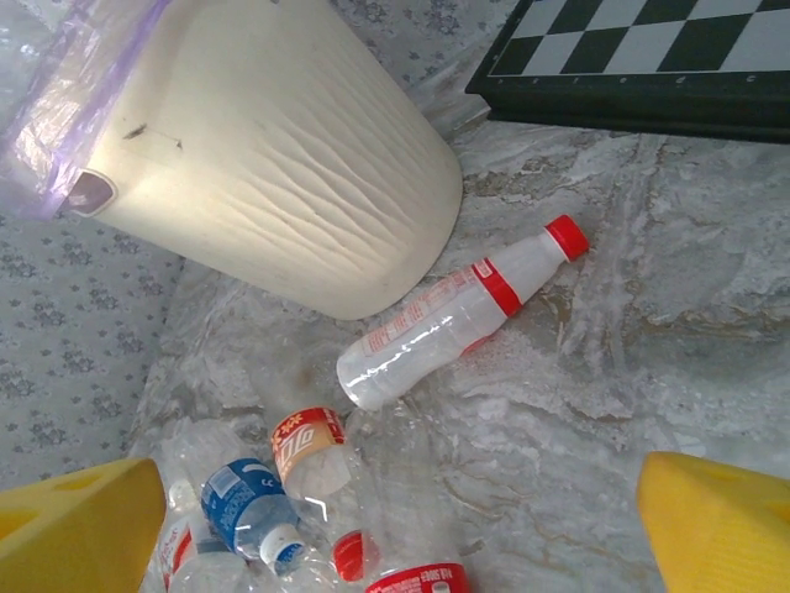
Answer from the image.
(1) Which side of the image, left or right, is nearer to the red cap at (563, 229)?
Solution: right
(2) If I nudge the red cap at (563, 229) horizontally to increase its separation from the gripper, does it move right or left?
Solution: right
